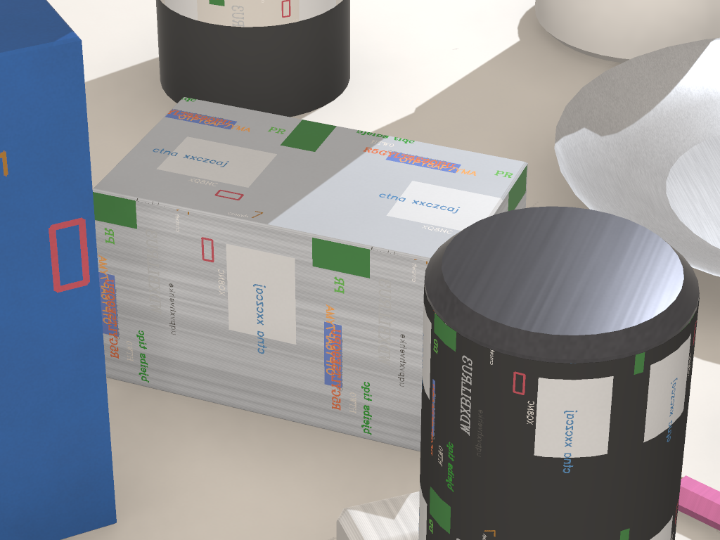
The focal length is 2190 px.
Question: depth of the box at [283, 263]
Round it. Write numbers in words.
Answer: Twenty-five inches

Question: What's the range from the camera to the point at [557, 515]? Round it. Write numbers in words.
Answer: Twenty-one inches

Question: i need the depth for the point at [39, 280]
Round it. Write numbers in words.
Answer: Twenty-three inches

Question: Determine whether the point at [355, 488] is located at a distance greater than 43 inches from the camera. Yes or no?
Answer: No

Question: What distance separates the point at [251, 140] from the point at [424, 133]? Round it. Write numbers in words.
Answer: Six inches

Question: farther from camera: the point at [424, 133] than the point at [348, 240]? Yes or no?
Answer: Yes

